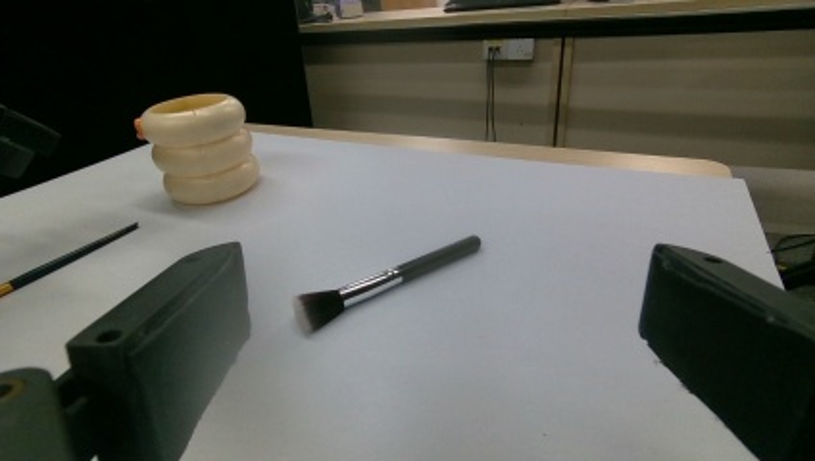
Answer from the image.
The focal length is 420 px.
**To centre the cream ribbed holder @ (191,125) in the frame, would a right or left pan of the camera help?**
left

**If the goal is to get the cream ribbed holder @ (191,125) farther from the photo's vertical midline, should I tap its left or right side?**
right

